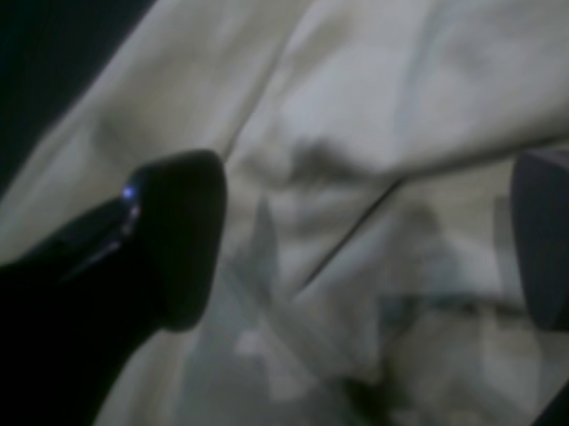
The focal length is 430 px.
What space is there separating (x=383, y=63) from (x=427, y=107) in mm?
21

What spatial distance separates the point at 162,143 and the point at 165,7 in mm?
44

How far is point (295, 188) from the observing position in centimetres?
14.0

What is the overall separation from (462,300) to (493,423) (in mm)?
45

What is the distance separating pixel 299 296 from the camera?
0.476ft

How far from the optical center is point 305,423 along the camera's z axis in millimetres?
151

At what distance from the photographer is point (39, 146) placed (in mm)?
162

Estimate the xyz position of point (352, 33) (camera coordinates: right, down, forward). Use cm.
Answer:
(2.2, -5.8, 13.5)

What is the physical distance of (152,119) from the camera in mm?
153

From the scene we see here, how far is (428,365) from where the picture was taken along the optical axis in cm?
14.0

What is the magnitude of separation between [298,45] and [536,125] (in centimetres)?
8.0

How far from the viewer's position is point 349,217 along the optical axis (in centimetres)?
13.8

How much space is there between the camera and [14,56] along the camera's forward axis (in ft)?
0.53

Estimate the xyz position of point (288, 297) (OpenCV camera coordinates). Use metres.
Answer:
(0.002, 0.028, 0.146)

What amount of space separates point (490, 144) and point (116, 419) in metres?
0.16

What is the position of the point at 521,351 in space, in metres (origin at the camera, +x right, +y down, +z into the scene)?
(0.080, 0.048, 0.133)

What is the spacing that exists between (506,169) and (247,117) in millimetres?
86

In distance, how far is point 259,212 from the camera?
0.14 meters
